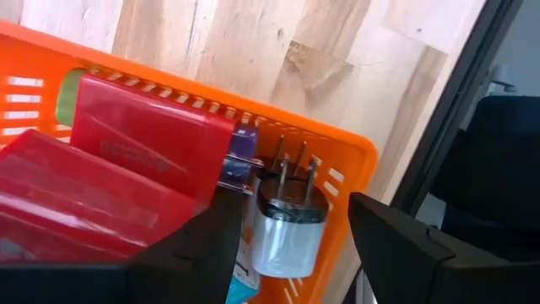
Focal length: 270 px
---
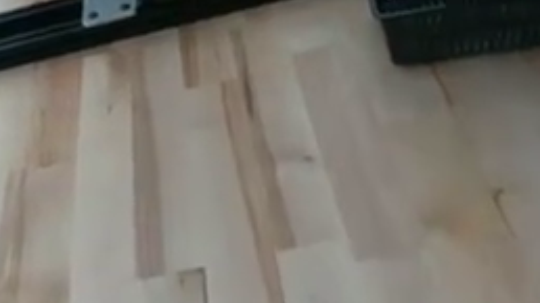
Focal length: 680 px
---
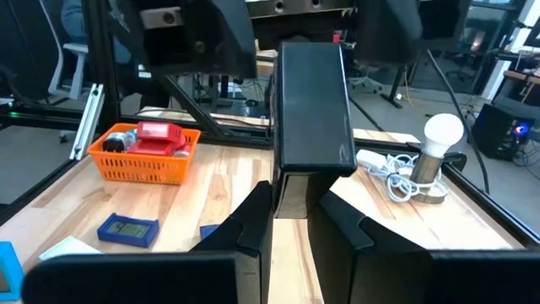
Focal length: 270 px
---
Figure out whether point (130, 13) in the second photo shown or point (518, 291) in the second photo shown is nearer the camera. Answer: point (518, 291) in the second photo shown
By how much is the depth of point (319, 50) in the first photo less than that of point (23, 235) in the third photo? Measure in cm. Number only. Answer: 18.7
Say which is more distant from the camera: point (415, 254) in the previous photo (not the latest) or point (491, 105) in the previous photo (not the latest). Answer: point (491, 105) in the previous photo (not the latest)
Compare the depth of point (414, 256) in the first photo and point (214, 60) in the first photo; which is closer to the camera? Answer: point (414, 256) in the first photo
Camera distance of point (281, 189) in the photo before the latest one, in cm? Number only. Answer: 44.6
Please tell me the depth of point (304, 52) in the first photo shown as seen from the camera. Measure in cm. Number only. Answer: 14.7
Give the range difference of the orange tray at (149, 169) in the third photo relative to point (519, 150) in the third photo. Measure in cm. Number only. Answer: -232.0
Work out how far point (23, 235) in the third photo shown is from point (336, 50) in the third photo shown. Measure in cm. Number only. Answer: 43.2
